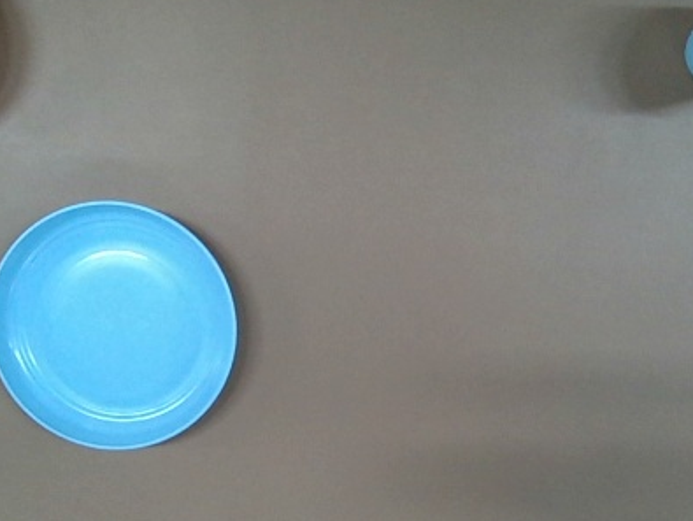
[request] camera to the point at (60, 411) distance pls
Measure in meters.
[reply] 0.534 meters
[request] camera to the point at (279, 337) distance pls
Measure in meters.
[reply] 0.550 meters
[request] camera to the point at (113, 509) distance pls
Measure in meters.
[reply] 0.553 meters
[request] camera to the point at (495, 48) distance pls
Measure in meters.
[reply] 0.544 meters
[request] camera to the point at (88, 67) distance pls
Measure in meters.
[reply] 0.531 meters
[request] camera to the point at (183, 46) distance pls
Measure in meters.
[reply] 0.534 meters
